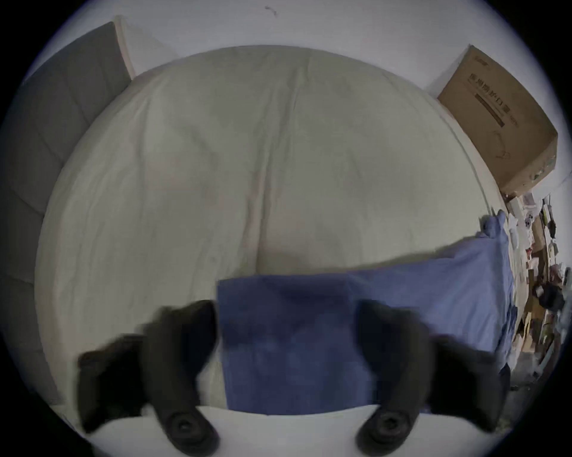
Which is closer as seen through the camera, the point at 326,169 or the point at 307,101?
the point at 326,169

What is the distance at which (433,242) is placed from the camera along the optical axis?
0.15 metres

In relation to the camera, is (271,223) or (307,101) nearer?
(271,223)

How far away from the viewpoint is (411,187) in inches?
6.63

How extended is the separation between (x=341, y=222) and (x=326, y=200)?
2.4 cm

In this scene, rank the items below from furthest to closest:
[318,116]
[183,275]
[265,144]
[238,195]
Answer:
[318,116]
[265,144]
[238,195]
[183,275]

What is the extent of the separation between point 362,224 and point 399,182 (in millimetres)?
88

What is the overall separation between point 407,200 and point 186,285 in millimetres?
235

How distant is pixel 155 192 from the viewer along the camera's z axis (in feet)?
0.44

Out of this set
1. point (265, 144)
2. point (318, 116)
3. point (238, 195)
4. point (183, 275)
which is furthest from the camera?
point (318, 116)

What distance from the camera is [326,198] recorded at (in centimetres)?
14.8

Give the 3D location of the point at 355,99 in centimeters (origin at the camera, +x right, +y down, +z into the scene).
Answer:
(12.5, -23.5, 22.9)

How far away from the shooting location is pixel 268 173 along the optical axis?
0.15m

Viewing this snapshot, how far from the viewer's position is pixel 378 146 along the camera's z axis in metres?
0.18

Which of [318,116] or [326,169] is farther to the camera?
[318,116]

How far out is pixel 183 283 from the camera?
0.369 feet

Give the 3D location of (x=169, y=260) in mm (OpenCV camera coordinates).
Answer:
(-96, 26, 116)

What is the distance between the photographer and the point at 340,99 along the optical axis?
22.0cm

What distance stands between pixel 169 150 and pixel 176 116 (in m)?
0.08

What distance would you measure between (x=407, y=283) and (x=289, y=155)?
0.20 meters

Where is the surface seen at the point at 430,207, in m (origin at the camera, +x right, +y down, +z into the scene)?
(0.184, -0.028, 0.163)

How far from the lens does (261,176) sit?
148 mm

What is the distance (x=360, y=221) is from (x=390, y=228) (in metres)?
0.04
